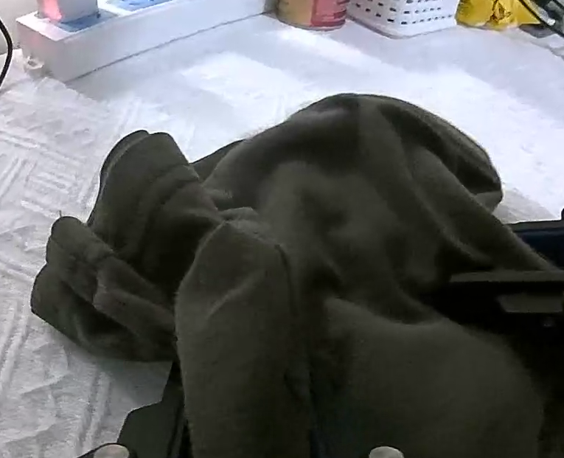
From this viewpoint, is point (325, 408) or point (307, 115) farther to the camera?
point (307, 115)

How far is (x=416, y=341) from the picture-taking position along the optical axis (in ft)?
0.414

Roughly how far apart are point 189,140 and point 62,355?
11.4cm

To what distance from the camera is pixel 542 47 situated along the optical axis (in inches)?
14.41

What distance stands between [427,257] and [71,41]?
0.691ft

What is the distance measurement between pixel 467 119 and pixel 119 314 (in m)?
0.224

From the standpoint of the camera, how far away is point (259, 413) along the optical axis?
79 mm

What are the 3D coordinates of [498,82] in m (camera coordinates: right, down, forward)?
(0.160, -0.107, 0.294)

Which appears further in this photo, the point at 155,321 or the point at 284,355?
the point at 155,321

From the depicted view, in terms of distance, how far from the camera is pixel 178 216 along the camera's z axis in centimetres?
11.2

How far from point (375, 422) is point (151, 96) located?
190mm

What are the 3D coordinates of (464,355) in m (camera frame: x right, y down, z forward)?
(0.055, 0.037, 0.124)

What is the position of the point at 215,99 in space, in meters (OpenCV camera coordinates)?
(-0.034, -0.068, 0.228)

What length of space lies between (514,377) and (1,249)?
0.180 meters

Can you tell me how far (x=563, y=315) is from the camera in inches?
4.48

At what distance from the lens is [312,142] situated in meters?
0.156

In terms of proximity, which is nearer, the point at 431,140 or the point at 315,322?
the point at 315,322

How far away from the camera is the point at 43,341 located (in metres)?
0.124

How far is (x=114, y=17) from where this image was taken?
0.233m

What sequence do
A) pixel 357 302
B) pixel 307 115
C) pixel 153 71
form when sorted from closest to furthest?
pixel 357 302 → pixel 307 115 → pixel 153 71

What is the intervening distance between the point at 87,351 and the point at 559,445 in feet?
0.496

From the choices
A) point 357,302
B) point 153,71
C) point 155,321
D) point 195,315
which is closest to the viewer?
point 195,315

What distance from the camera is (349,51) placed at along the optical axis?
28.8 cm
